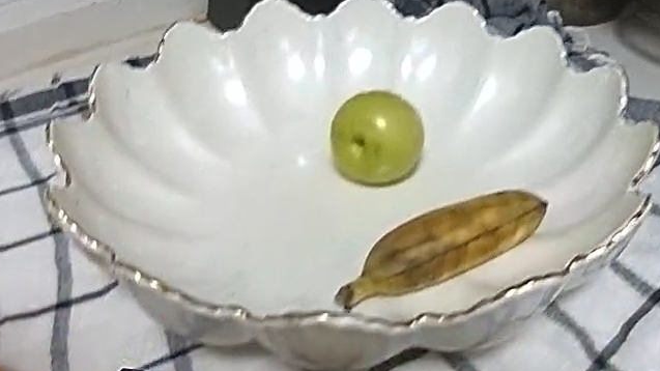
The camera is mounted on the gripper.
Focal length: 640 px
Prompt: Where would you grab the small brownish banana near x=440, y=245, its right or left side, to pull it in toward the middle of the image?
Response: left

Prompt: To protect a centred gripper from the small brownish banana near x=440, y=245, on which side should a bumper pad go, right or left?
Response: right

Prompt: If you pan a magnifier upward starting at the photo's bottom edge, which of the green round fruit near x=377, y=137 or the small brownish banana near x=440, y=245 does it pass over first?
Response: the small brownish banana

